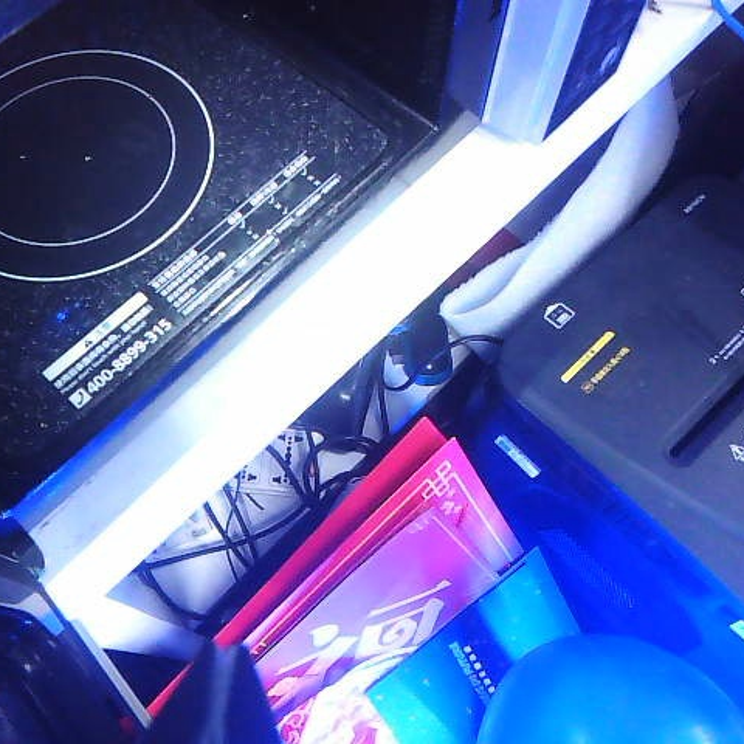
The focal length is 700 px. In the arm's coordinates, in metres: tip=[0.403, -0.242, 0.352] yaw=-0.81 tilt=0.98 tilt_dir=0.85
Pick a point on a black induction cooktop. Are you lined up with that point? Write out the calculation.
Black induction cooktop: at (81, 233)
Spot straight below the gripper: (331, 708)
Offset right in the image ≈ -0.129 m
Offset up in the image ≈ 0.221 m
Image right, in the arm's axes = (cos(yaw), sin(yaw)) = (cos(-0.81), sin(-0.81)) = (0.689, -0.724)
Image up, in the arm's axes = (-sin(yaw), cos(yaw)) = (0.724, 0.689)
Move = offset right × image right + offset up × image up = -0.129 × (0.689, -0.724) + 0.221 × (0.724, 0.689) = (0.071, 0.246) m
Target = tip + move = (0.403, -0.242) + (0.071, 0.246) = (0.474, 0.004) m
Length of the move = √(0.071² + 0.246²) = 0.256 m
Lined up (within 0.02 m)? 0.256 ≥ 0.02, so no
